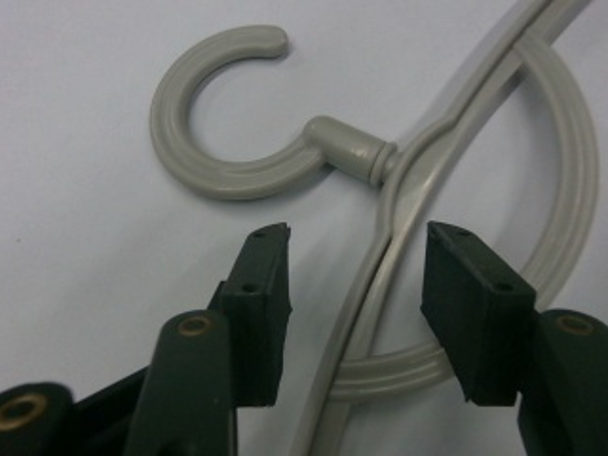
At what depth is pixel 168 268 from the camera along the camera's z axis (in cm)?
12.5

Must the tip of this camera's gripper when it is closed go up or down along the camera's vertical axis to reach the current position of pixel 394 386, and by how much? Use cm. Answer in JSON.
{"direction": "down", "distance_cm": 3.3}

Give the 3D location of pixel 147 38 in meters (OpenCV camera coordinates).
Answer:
(-0.057, -0.068, 0.151)

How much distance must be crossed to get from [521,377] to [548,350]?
0.036 feet

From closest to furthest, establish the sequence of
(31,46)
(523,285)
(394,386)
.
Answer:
(523,285), (394,386), (31,46)

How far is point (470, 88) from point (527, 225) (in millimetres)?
46

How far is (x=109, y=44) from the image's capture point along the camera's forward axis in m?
0.15

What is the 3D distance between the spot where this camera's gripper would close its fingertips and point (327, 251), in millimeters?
12

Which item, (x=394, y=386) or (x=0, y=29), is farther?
(x=0, y=29)

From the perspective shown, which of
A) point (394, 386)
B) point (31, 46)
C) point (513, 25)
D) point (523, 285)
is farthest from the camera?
point (31, 46)

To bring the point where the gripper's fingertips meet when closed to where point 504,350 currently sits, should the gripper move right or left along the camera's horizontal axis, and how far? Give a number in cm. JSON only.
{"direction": "right", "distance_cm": 1.9}

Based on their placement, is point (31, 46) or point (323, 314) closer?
point (323, 314)

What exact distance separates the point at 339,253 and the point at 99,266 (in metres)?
0.07

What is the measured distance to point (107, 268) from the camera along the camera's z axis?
127mm

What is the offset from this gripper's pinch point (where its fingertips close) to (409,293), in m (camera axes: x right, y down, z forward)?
(0.014, 0.011, 0.002)

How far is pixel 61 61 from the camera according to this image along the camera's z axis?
0.500 feet

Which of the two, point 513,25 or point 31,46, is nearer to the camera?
point 513,25

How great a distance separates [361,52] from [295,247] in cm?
7.2

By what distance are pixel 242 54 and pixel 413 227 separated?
0.08 meters

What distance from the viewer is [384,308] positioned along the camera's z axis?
0.11 metres

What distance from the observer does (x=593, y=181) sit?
11.2cm

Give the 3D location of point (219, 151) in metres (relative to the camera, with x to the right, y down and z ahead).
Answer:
(-0.027, -0.025, 0.135)

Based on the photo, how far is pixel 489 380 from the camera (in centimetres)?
7.0

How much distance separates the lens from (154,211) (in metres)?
0.13

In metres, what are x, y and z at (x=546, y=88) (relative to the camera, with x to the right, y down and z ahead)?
(0.073, -0.042, 0.119)

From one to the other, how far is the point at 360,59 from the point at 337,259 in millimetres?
70

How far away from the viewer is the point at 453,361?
7.9 centimetres
